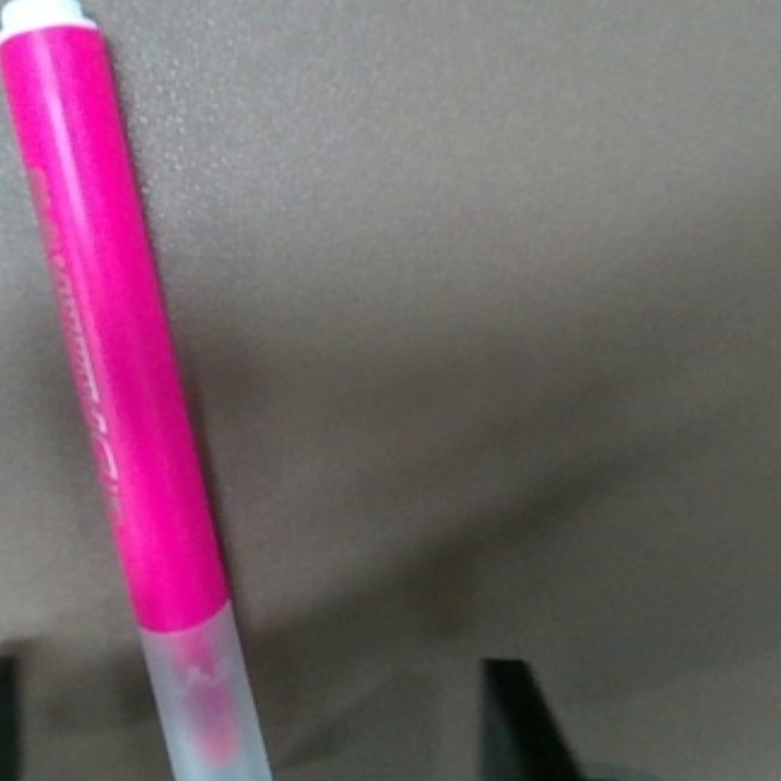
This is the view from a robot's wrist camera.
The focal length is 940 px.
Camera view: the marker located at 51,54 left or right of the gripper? Left
